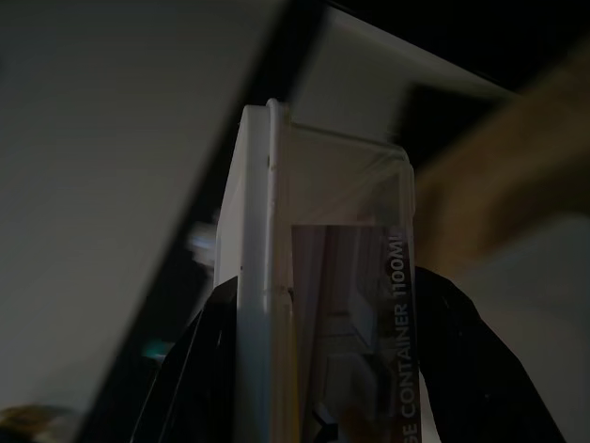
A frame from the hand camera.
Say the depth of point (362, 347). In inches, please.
3.5

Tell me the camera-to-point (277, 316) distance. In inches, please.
3.3

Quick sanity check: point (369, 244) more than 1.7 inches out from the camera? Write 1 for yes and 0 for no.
1

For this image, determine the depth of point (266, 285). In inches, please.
3.3

